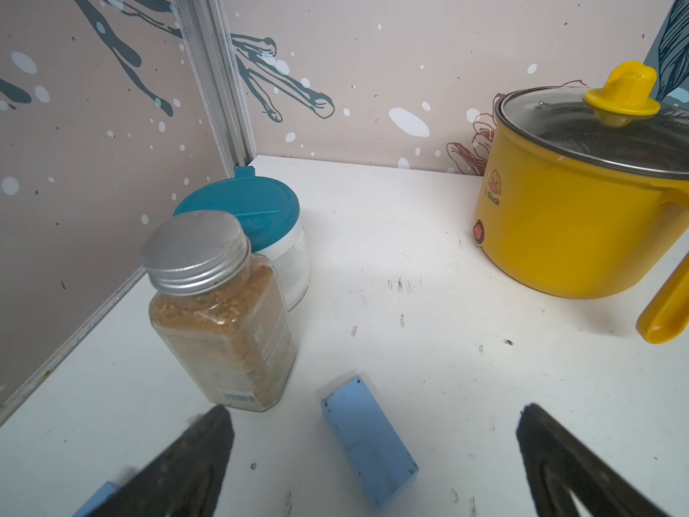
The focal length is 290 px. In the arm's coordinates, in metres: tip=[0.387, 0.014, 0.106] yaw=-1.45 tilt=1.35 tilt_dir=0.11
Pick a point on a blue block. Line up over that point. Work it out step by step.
Blue block: pixel (383, 464)
Going straight down, the gripper lands at: (368, 491)
Gap right in the image: about 0.007 m
Gap up in the image: about 0.011 m
Image right, in the arm's axes = (cos(yaw), sin(yaw)) = (cos(-1.45), sin(-1.45)) = (0.121, -0.993)
Image up, in the arm's axes = (-sin(yaw), cos(yaw)) = (0.993, 0.121)
Move = gap right * image right + gap up * image up = 0.007 * (0.121, -0.993) + 0.011 * (0.993, 0.121) = (0.012, -0.006) m
Target = tip + move = (0.387, 0.014) + (0.012, -0.006) = (0.399, 0.008) m
Distance to move = sqrt(0.012^2 + (-0.006)^2) = 0.013 m
Lined up to begin with (within 0.02 m)? 0.013 < 0.02, so yes
